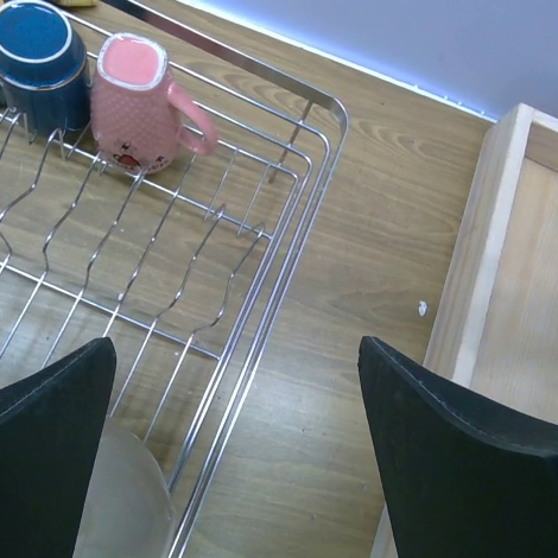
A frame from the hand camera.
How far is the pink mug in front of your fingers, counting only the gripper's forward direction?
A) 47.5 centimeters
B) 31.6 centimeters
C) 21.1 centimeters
C) 21.1 centimeters
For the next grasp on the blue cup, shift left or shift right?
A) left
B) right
A) left
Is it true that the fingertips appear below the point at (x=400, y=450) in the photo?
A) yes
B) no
B) no
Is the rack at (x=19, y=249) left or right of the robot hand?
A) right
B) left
B) left
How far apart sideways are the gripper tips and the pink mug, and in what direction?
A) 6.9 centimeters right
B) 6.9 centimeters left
B) 6.9 centimeters left
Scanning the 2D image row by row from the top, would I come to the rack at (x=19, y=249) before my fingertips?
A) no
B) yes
B) yes
